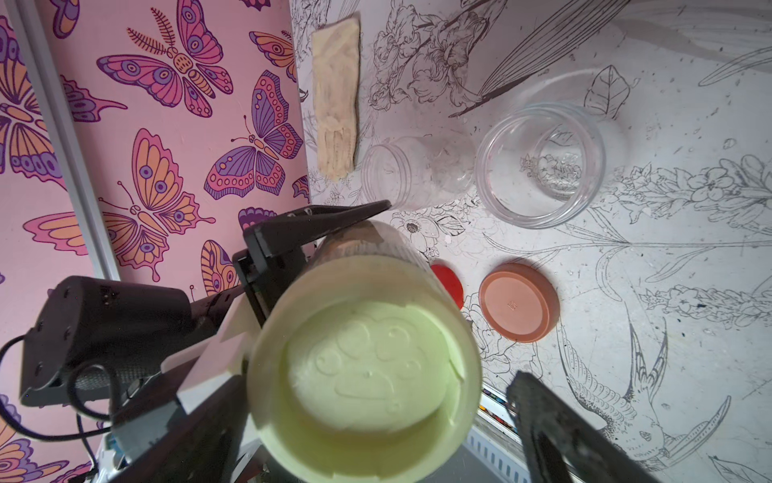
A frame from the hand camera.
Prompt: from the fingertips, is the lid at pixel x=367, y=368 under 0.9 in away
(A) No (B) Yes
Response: B

